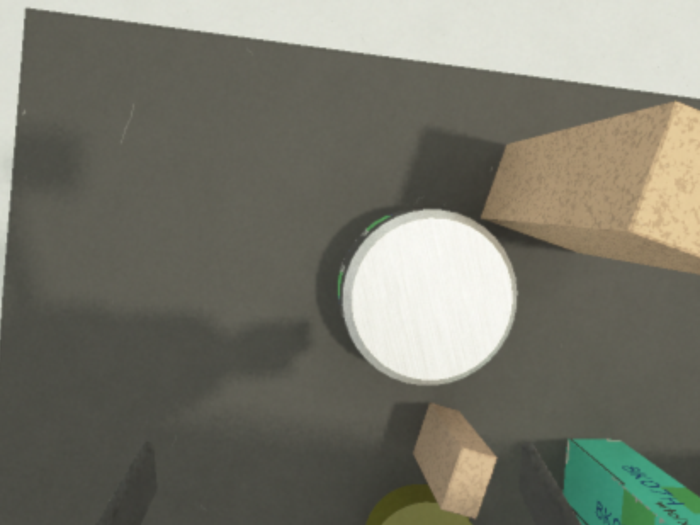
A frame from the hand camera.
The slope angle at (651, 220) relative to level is 0°.
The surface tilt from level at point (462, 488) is 0°.
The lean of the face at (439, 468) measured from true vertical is 0°.
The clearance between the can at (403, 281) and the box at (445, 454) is 2.0 cm.
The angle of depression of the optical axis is 81°.
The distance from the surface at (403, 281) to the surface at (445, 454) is 8.3 cm.
